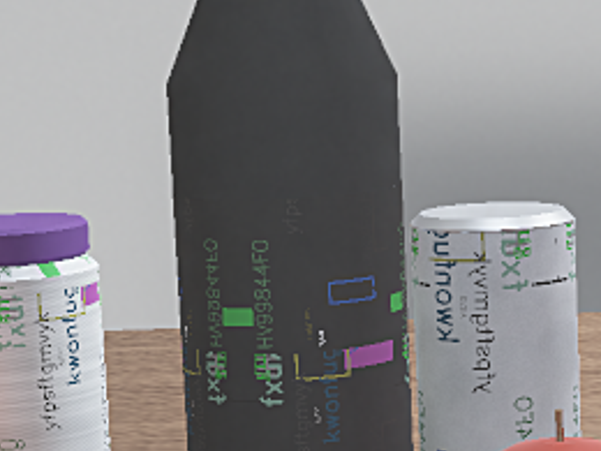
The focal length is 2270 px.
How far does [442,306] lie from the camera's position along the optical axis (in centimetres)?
89.1

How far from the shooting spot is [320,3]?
72.4 centimetres

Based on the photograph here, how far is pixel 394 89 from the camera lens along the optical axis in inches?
29.16

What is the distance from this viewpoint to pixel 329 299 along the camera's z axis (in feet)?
2.371
